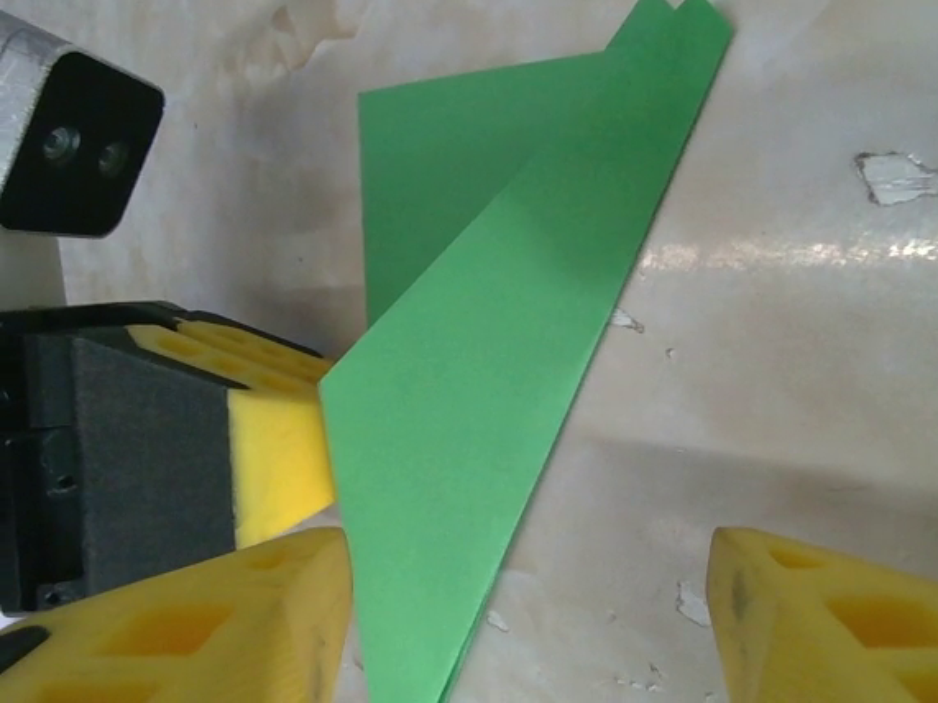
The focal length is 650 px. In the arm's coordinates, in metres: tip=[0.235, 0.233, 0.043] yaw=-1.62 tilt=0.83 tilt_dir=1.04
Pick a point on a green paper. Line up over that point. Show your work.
Green paper: pixel (447, 406)
Going straight down, the gripper lands at: (659, 495)
Gap right in the image ≈ -0.043 m
Gap up in the image ≈ 0.012 m
Image right, in the arm's axes = (cos(yaw), sin(yaw)) = (cos(-1.62), sin(-1.62)) = (-0.049, -0.999)
Image up, in the arm's axes = (-sin(yaw), cos(yaw)) = (0.999, -0.049)
Move = gap right · image right + gap up · image up = -0.043 · (-0.049, -0.999) + 0.012 · (0.999, -0.049) = (0.014, 0.042) m
New position = tip + move = (0.235, 0.233) + (0.014, 0.042) = (0.249, 0.275) m
Distance to move = √(0.014² + 0.042²) = 0.044 m
Already lined up (within 0.02 m)? 0.044 ≥ 0.02, so no
